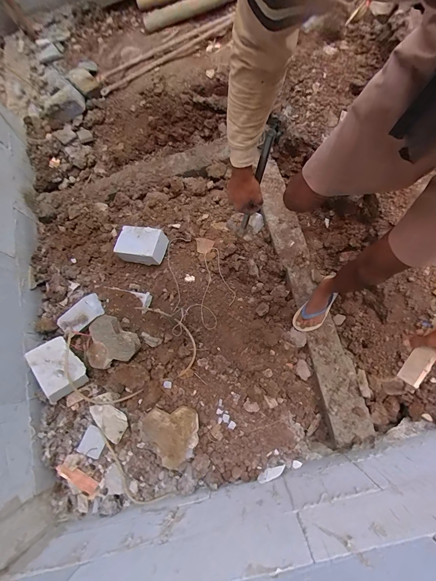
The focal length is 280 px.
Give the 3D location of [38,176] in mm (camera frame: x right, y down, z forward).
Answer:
(-954, -604, 1482)

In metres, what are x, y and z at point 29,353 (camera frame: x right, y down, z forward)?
(-0.714, 0.240, 1.059)

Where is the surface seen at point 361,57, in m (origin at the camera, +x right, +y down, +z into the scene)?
(0.621, -1.008, 1.205)

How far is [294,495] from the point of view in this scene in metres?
0.812

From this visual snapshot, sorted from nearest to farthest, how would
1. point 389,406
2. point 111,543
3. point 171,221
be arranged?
point 111,543 < point 389,406 < point 171,221

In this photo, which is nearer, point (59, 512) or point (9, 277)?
point (59, 512)

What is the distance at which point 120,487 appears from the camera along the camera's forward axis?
1030 mm

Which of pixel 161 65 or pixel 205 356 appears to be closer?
pixel 205 356

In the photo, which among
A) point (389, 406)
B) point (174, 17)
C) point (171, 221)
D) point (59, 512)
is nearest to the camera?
point (59, 512)

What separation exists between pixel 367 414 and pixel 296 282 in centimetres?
58.1

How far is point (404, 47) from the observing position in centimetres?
44.6

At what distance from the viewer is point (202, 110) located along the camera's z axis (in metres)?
1.426

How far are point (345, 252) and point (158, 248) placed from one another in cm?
80.5

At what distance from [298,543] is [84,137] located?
1.872 meters

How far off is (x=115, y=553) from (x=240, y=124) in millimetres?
1106

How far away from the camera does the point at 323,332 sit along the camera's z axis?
1.159m

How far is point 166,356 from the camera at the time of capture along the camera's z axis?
1.097 metres

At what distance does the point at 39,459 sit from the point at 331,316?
48.77 inches

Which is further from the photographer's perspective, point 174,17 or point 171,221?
point 174,17

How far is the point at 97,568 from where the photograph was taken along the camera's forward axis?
0.704m

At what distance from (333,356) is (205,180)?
102.8 cm

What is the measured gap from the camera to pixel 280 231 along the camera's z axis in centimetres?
130.4

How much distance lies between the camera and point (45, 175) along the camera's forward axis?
149.0cm
